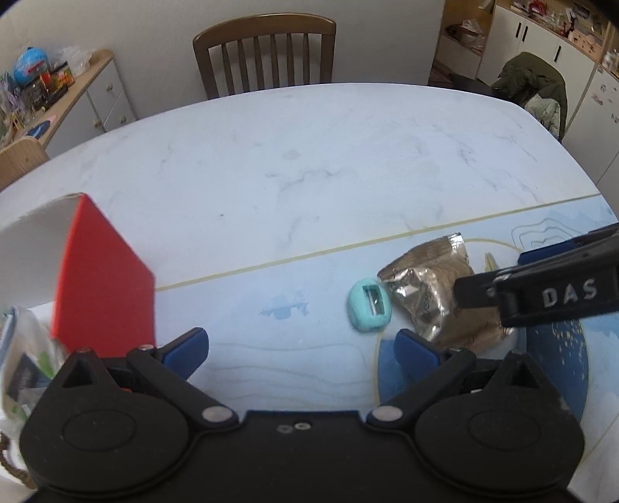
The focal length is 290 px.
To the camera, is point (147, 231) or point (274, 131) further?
point (274, 131)

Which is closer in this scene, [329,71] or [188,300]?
[188,300]

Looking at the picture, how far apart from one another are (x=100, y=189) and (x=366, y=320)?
0.322 meters

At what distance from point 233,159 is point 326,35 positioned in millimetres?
706

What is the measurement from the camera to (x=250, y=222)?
0.242 metres

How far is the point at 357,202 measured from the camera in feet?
0.827

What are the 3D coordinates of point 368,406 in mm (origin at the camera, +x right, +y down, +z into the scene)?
(39, 93, 166)

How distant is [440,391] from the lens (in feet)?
0.222

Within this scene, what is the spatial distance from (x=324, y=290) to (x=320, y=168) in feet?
0.430

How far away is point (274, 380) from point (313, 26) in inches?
34.76

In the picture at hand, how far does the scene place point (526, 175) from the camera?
28.5cm

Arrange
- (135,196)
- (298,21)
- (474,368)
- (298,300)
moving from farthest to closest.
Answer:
(298,21) > (135,196) > (298,300) > (474,368)

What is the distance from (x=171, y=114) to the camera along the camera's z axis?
13.43 inches

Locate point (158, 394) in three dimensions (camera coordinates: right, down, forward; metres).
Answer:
(-0.041, 0.037, 0.067)

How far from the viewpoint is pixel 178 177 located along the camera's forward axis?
0.273 m

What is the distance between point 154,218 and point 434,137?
32.9 centimetres

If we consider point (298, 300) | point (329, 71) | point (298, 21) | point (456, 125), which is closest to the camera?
point (298, 300)

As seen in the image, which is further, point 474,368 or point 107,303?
point 107,303

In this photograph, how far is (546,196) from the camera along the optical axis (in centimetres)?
26.8

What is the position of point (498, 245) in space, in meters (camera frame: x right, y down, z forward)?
(0.181, -0.016, 0.229)

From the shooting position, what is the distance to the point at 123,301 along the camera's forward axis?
0.499ft

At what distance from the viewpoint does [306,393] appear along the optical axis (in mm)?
173

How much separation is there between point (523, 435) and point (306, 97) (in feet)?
1.340
